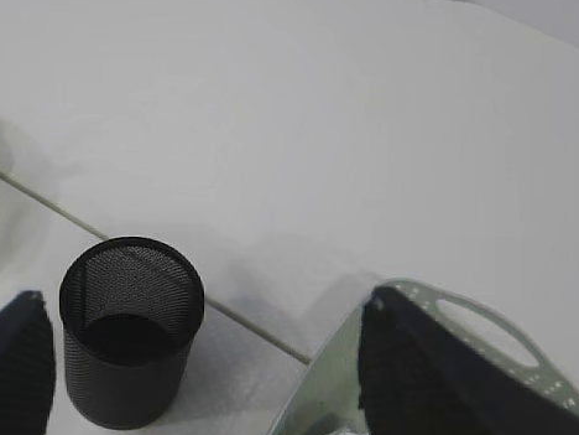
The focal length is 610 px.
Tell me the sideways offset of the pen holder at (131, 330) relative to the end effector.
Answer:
Left by 4.8 cm
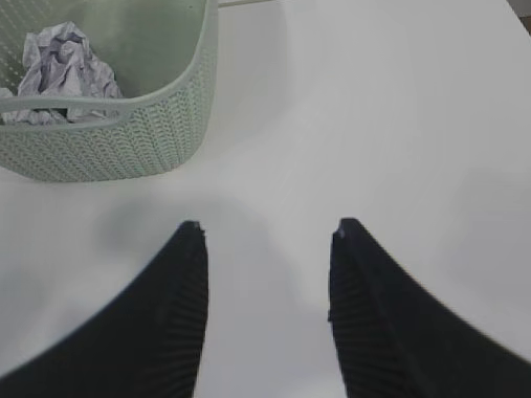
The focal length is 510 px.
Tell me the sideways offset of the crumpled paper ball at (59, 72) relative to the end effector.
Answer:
Left by 12.6 cm
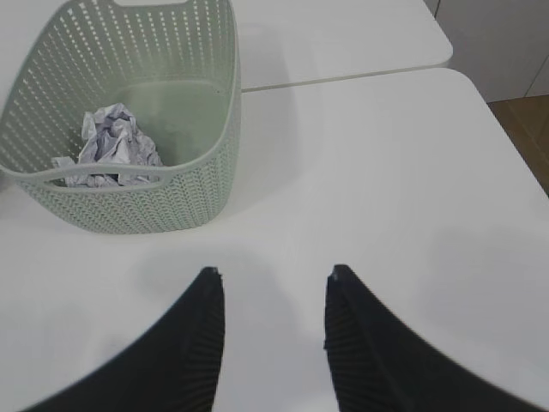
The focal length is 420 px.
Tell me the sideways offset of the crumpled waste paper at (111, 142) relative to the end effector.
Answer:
Left by 12.1 cm
